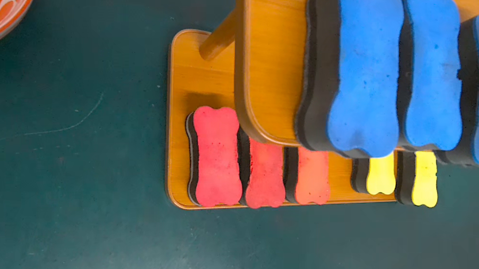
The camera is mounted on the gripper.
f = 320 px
[request] Determine the physical width of the red eraser at 213,125.
[reply] ~4 centimeters
[request] Tell me the actual length of the red eraser at 213,125.
[reply] ~7 centimeters
